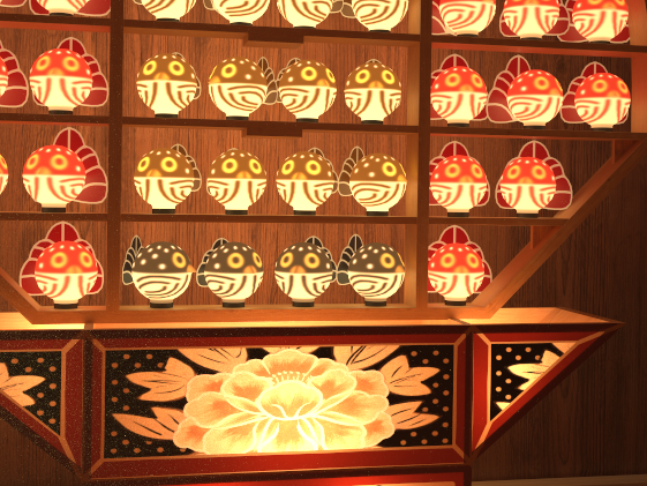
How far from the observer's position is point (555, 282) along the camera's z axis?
3215 millimetres

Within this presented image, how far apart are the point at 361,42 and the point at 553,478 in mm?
1566

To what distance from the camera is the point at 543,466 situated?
10.6 ft

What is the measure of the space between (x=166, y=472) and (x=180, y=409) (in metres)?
0.14

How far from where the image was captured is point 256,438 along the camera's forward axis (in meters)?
2.28

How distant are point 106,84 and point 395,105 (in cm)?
69

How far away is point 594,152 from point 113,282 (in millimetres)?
1655

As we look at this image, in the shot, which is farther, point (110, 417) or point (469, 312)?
point (469, 312)

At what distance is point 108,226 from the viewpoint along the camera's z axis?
7.58 ft

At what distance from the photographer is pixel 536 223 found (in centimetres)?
252

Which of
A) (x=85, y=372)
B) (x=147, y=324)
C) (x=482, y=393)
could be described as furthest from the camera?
(x=147, y=324)

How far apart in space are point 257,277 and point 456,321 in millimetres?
482

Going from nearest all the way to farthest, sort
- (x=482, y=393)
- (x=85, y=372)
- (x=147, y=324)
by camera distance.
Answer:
(x=85, y=372), (x=482, y=393), (x=147, y=324)

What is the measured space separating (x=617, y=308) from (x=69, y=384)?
1831 millimetres

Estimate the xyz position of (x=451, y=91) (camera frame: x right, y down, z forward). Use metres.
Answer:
(0.31, -0.37, 2.46)

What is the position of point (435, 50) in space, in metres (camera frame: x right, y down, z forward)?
(0.34, -0.59, 3.10)

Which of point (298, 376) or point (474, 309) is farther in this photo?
point (474, 309)

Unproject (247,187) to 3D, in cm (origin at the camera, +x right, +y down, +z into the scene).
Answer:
(-18, -13, 236)

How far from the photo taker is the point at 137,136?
293 centimetres

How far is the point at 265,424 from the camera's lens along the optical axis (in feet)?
7.48

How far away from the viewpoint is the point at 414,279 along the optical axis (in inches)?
97.5

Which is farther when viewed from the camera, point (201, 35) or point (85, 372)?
point (201, 35)

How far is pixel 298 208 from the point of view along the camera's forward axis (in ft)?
7.99
